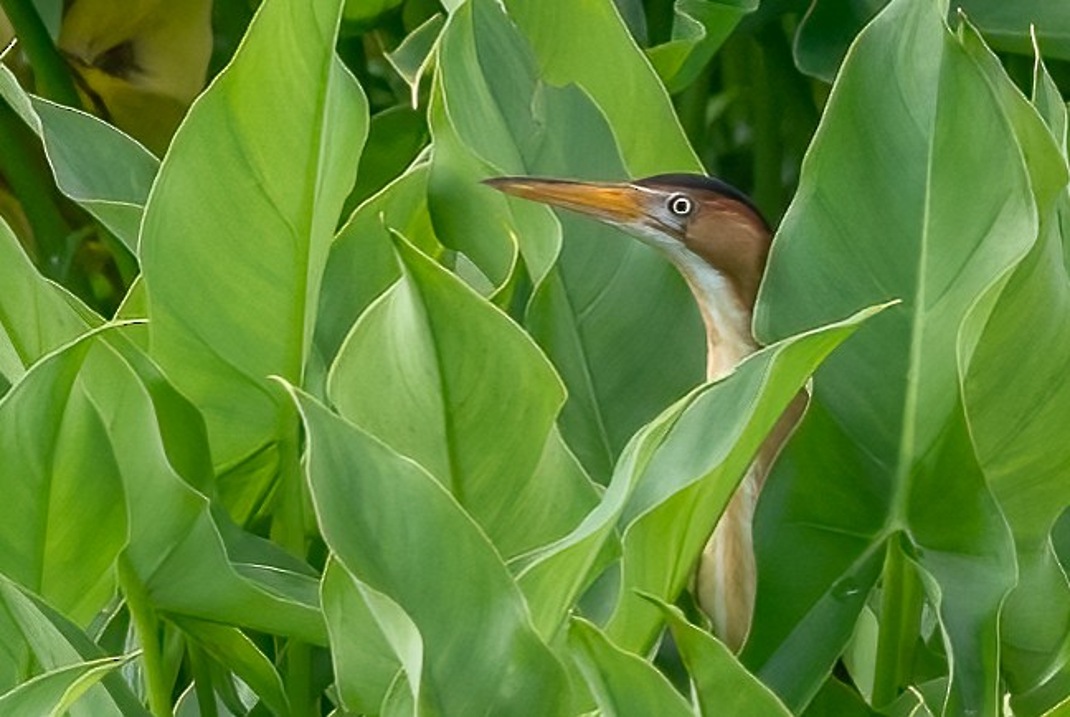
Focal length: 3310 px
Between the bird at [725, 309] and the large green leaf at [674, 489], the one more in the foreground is the large green leaf.
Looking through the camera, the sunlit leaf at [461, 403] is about 90 cm away.
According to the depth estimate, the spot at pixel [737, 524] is 105 cm from the camera.
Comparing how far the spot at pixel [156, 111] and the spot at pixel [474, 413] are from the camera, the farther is the spot at pixel [156, 111].
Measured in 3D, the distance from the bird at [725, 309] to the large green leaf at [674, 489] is 33 cm.
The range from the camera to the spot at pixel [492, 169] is 99 cm.
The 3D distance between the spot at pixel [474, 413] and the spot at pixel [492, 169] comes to 12 cm.
